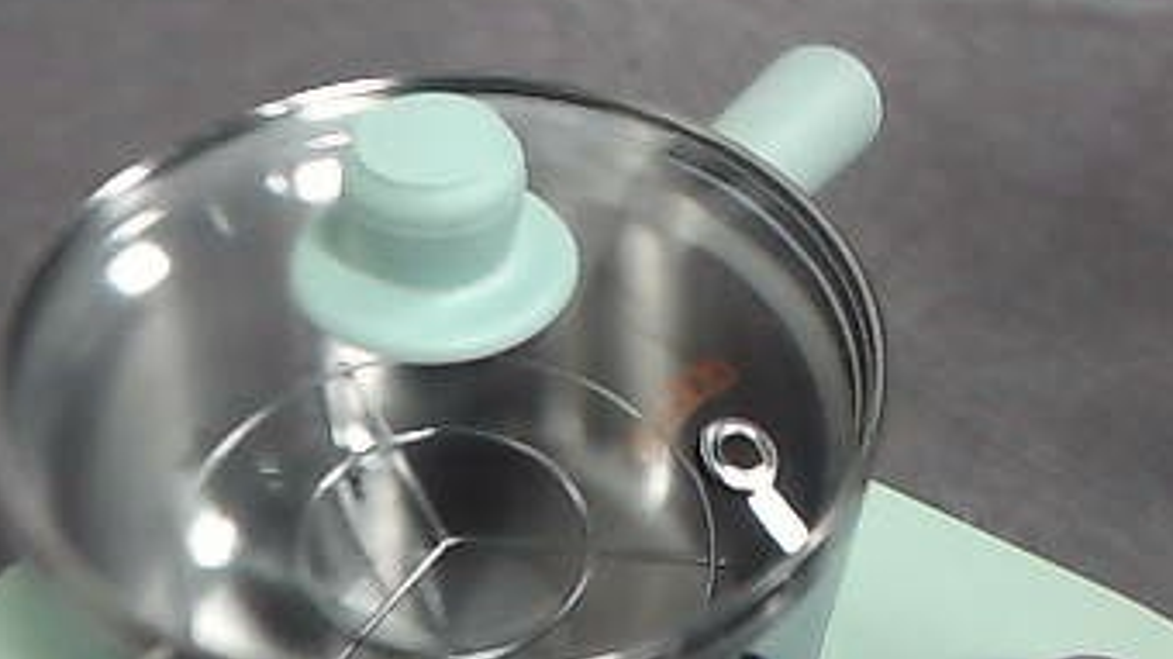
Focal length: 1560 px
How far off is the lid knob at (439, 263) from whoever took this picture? 254 millimeters.
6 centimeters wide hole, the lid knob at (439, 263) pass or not Yes.
